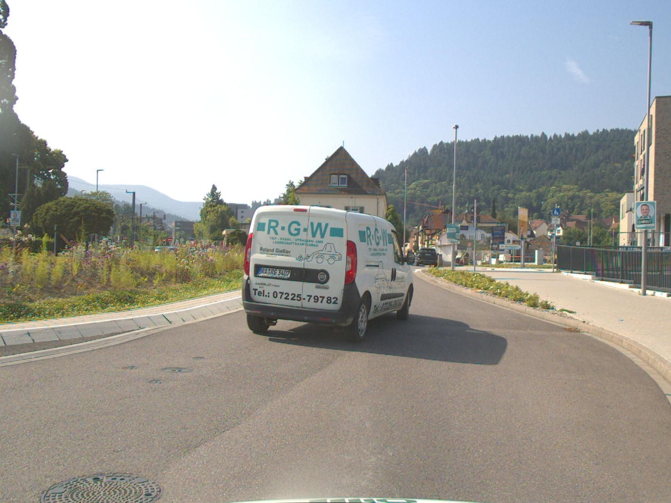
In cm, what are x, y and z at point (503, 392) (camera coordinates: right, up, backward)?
(173, -138, -697)

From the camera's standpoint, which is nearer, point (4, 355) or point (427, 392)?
point (427, 392)

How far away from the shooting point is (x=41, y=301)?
1242cm

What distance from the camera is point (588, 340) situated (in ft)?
35.8

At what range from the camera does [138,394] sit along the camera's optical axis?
643cm

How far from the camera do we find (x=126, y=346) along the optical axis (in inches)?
346

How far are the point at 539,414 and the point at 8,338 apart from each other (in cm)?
633

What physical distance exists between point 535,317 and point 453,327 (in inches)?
119

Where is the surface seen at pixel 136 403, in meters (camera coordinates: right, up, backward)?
(-1.81, -1.32, -6.13)

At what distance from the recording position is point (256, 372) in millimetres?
7532

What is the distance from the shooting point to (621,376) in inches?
316

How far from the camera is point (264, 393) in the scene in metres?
6.60

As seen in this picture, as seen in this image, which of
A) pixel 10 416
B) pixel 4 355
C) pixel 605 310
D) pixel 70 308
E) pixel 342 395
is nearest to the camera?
pixel 10 416

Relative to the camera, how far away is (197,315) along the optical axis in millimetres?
11430

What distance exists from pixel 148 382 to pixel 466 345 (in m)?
4.78

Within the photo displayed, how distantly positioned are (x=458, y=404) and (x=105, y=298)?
29.8 feet

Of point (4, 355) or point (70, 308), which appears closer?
point (4, 355)

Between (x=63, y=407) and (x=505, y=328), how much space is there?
810 cm

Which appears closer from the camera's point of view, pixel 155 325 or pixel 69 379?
pixel 69 379

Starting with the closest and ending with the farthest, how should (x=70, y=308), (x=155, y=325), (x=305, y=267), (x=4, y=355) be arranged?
1. (x=4, y=355)
2. (x=305, y=267)
3. (x=155, y=325)
4. (x=70, y=308)

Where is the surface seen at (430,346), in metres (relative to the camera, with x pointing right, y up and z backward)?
(1.35, -1.28, -9.61)

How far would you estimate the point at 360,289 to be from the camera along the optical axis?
30.8 ft

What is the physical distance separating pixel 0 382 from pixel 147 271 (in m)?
11.0
